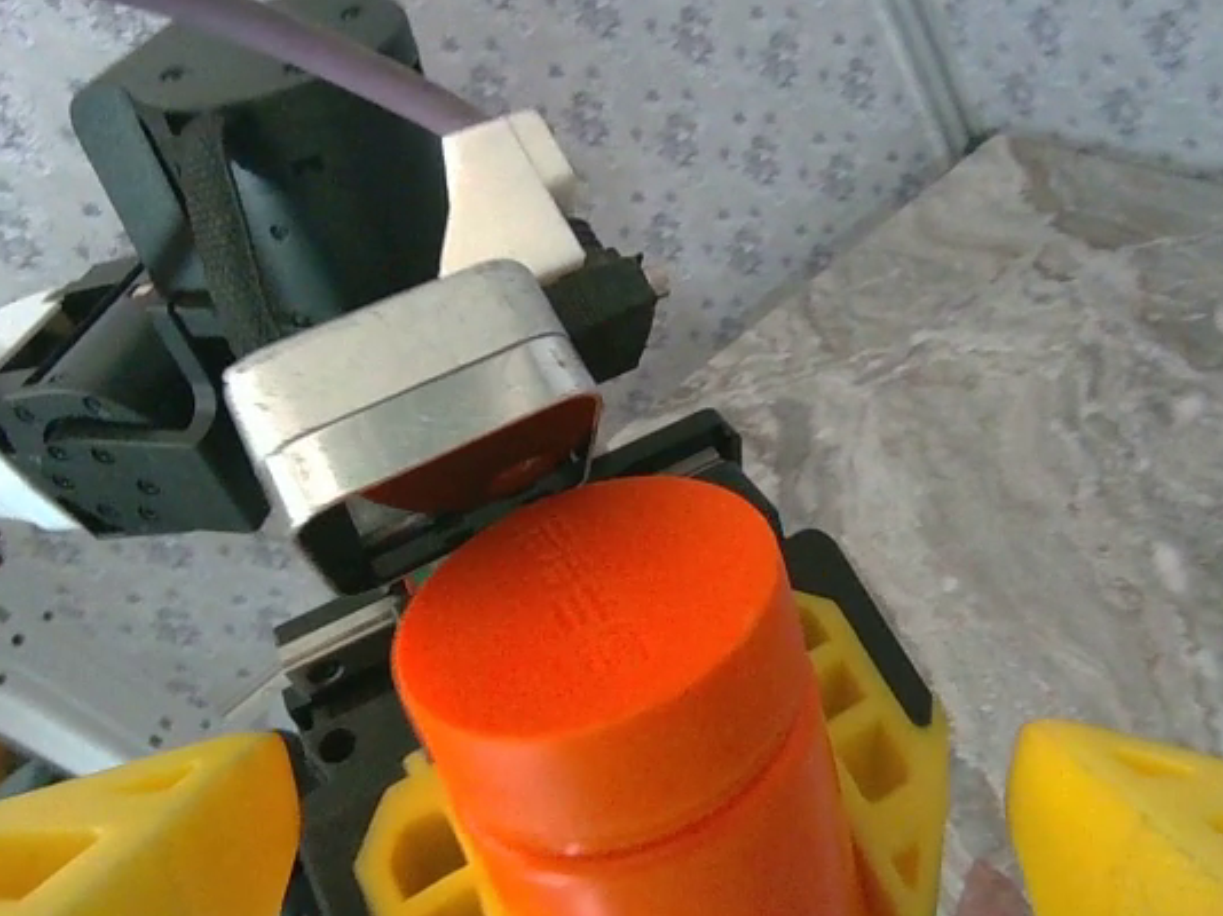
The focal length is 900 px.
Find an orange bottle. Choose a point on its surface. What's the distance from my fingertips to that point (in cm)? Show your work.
Where the fingertips would meet: at (652, 770), depth ~ 9.3 cm
Orange bottle: at (605, 683), depth ~ 9.0 cm
Ahead = object depth - fingertip depth = 9.0 - 9.3 = -0.3 cm
Right of the fingertips ~ -0.5 cm
Down from the fingertips ~ -1.0 cm
Straight-line distance = sqrt(ahead**2 + right**2 + down**2) = sqrt((-0.3)**2 + (-0.5)**2 + (-1.0)**2) = 1.2 cm
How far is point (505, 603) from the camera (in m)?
0.105
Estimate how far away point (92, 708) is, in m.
0.457
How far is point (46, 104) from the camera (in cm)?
62.4
